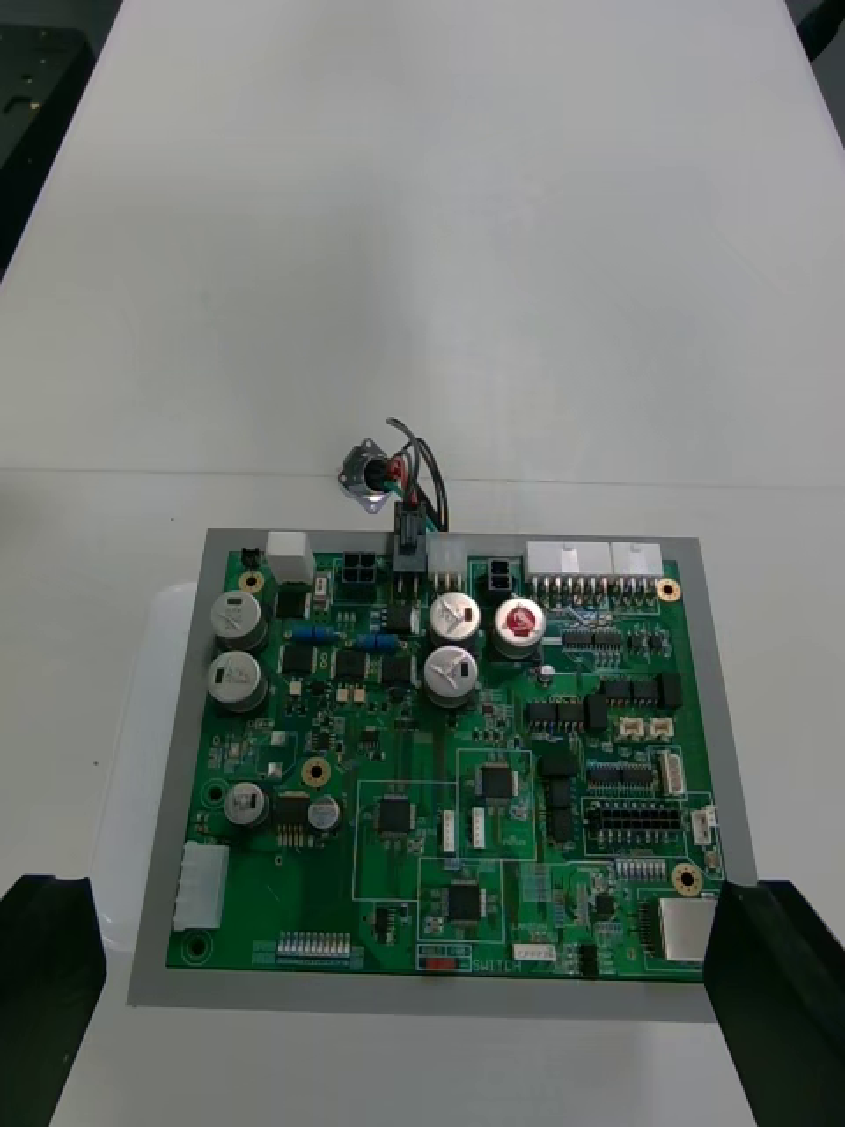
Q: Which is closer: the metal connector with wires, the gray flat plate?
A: The gray flat plate.
